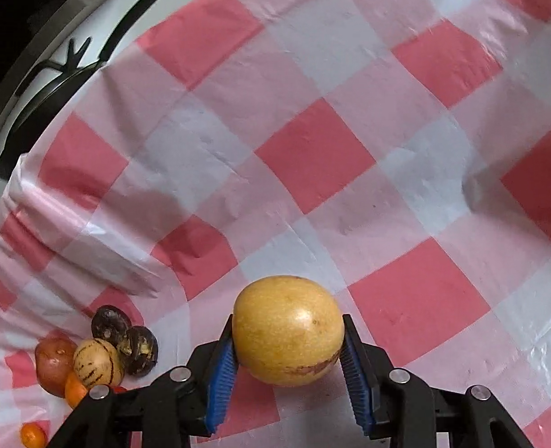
How far does the camera sit from pixel (134, 74)?
A: 13 centimeters
B: 27 centimeters
Answer: A: 13 centimeters
How far does the camera sit from pixel (516, 234)?
A: 11 centimeters
B: 5 centimeters
Answer: A: 11 centimeters
How far does the camera sit from pixel (210, 386)?
A: 7 centimeters
B: 14 centimeters
C: 4 centimeters
D: 2 centimeters
Answer: A: 7 centimeters
How far does the camera sit from pixel (484, 117)?
A: 41 centimeters
B: 22 centimeters
C: 12 centimeters
Answer: C: 12 centimeters
How far does the camera sit from pixel (319, 56)?
A: 14 centimeters
B: 24 centimeters
C: 9 centimeters
Answer: A: 14 centimeters
How far does the camera sit from pixel (320, 41)?
A: 8 centimeters
B: 14 centimeters
Answer: B: 14 centimeters
Report the depth value at pixel (194, 399).
A: 3 centimeters
B: 2 centimeters
C: 7 centimeters
D: 1 centimeter
Answer: C: 7 centimeters
